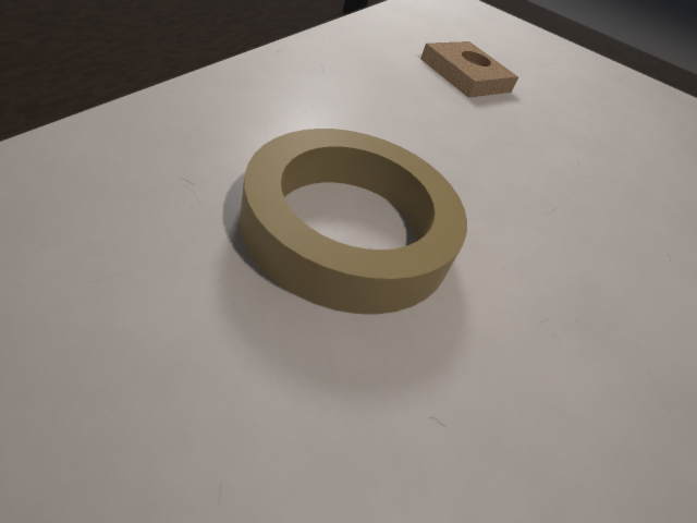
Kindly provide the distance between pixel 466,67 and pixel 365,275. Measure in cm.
27.6 cm.

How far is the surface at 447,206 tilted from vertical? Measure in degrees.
90°.

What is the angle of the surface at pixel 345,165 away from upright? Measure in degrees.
0°.

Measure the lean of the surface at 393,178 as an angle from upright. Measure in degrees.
0°.

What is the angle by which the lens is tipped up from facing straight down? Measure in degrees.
46°.

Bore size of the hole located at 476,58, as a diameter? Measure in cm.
2.7 cm.

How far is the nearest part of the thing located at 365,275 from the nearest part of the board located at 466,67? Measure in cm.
15.3 cm.

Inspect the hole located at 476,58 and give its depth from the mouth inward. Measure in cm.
0.8 cm.

